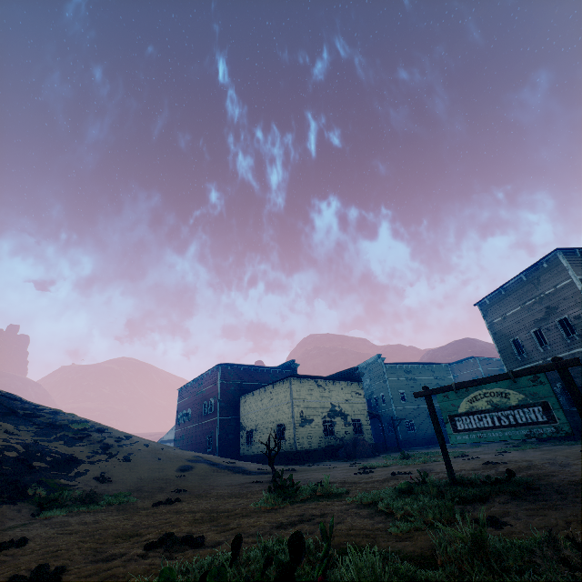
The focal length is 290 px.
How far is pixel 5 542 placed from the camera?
5438mm

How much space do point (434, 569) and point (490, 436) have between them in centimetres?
467

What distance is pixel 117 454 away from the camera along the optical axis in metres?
16.1

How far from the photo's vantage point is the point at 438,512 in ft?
14.9

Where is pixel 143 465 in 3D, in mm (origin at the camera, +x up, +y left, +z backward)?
(-9103, 7724, -15211)

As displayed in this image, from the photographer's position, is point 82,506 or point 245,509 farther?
point 82,506

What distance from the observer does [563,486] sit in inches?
230

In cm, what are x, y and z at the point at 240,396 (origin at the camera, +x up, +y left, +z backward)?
(-1223, 588, -3388)

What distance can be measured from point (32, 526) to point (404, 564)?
9.12 meters

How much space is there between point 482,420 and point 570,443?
1454 cm

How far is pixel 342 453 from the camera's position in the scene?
25453 mm

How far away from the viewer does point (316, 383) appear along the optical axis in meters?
28.8

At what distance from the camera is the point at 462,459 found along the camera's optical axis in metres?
13.0

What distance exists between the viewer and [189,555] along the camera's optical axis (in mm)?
3885

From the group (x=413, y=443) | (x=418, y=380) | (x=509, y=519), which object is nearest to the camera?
(x=509, y=519)

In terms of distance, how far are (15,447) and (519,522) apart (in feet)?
56.3

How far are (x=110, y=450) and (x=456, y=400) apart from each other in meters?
18.1

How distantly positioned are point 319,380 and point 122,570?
88.1 feet

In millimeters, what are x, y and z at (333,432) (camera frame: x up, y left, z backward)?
(-13454, -4023, -27688)

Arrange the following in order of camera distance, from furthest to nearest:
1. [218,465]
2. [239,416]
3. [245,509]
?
[239,416] > [218,465] > [245,509]

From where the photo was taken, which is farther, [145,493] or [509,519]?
[145,493]

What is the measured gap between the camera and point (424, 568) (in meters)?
2.82

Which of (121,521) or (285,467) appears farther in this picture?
(285,467)
